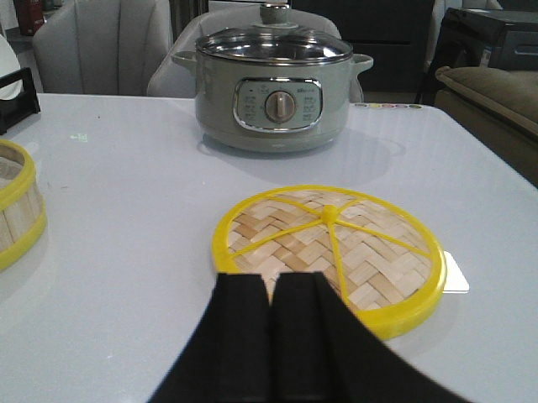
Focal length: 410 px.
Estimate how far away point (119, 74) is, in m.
1.426
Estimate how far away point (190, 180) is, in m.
0.542
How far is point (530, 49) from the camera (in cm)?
162.7
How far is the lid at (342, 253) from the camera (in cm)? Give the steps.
Real size ≈ 21.5 cm
Edges: (230, 210), (441, 292)
Size in pixels = sqrt((441 - 230)^2 + (292 - 210)^2) = 226 px
Depth = focal length * real size / size in pixels = 410 * 21.5 / 226 = 39.0 cm
